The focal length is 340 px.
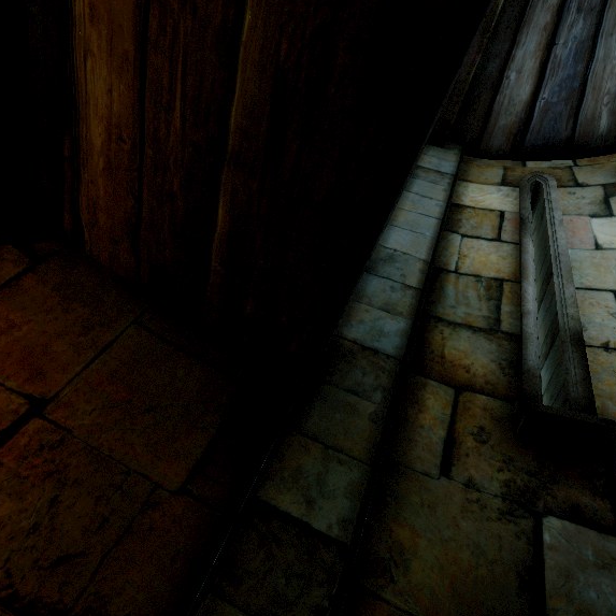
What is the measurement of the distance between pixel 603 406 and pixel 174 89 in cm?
270

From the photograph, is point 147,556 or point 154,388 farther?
point 154,388

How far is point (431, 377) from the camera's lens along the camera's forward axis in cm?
228

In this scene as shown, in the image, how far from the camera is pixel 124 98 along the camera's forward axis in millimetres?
1345

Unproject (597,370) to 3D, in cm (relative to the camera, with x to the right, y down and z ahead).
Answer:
(184, 40, 220)

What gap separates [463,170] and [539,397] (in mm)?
3444

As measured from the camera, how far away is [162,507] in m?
1.59

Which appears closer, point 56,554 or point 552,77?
point 56,554

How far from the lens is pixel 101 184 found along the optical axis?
1.72m

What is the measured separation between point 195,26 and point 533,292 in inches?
114

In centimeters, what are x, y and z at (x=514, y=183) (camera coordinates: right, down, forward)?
(252, -151, 427)

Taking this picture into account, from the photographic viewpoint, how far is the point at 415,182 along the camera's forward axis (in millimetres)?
3956

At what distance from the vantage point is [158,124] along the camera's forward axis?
136cm

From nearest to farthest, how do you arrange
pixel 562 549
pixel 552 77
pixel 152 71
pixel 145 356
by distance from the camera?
pixel 152 71
pixel 562 549
pixel 145 356
pixel 552 77

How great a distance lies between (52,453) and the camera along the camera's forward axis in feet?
5.25

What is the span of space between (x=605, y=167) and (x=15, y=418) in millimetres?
5898

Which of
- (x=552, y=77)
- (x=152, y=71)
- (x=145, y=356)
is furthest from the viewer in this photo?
(x=552, y=77)

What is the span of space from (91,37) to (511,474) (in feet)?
8.77

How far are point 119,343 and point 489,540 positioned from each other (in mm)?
2196

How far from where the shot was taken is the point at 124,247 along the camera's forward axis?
6.57 ft

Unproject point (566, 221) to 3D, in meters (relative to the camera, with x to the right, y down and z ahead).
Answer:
(2.57, -0.84, 3.48)

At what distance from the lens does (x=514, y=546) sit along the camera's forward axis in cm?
159

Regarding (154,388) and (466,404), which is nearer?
(154,388)
